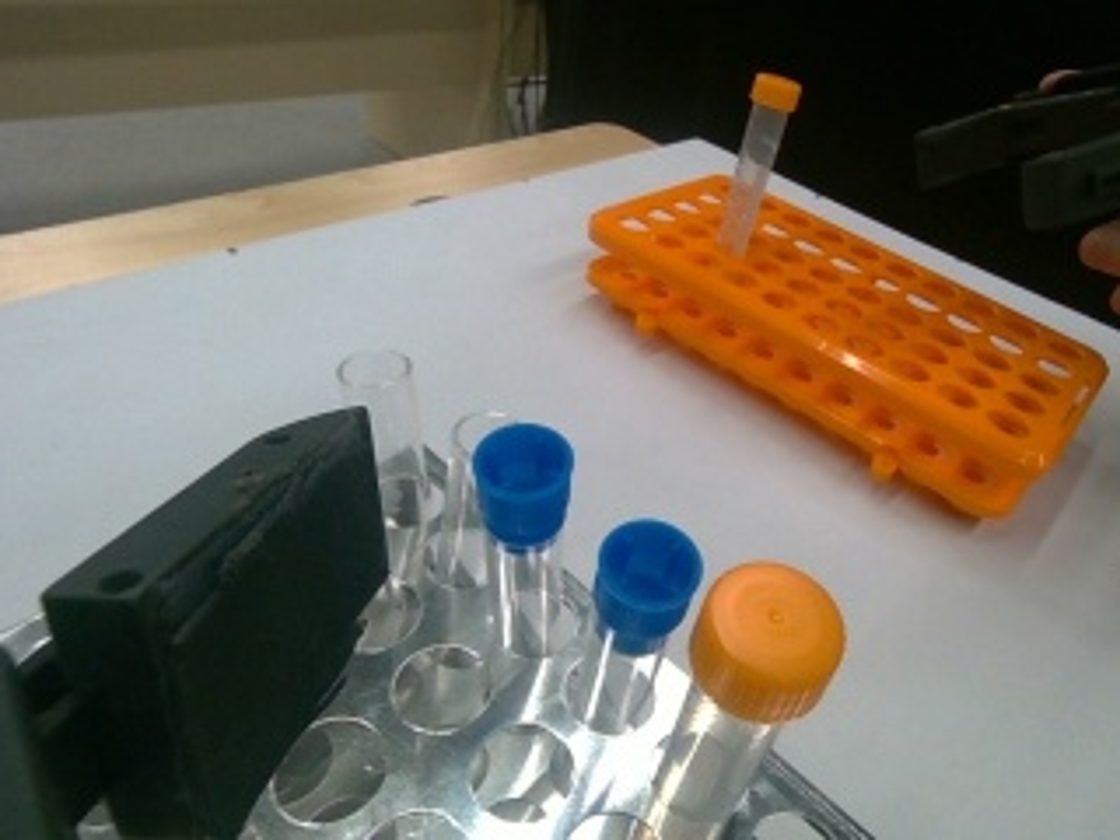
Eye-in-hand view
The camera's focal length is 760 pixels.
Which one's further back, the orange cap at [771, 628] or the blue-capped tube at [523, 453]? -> The blue-capped tube is further away.
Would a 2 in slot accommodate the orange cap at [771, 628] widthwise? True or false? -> true
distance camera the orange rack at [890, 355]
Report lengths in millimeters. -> Depth: 331 mm.
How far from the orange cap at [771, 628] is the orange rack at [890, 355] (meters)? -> Around 0.245 m, point to point.
